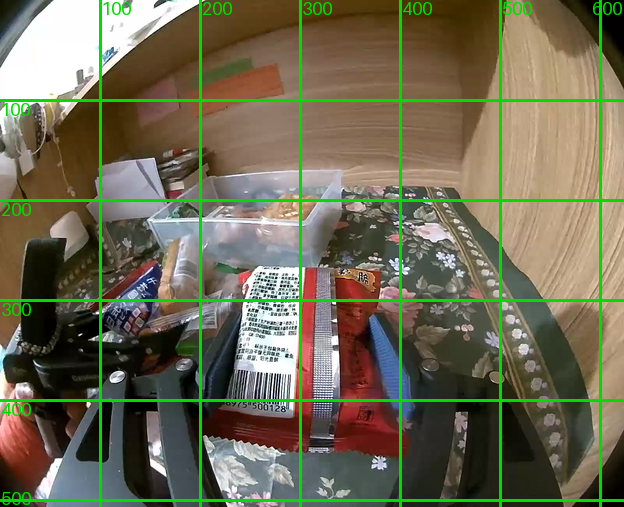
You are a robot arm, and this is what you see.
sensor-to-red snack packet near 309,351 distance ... 4 in
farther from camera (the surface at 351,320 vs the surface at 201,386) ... the surface at 351,320
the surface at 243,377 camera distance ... 3 in
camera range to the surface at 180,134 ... 17 in
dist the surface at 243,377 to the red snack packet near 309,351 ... 1 in
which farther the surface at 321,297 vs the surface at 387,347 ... the surface at 321,297
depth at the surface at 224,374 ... 3 in
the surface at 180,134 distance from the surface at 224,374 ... 21 in
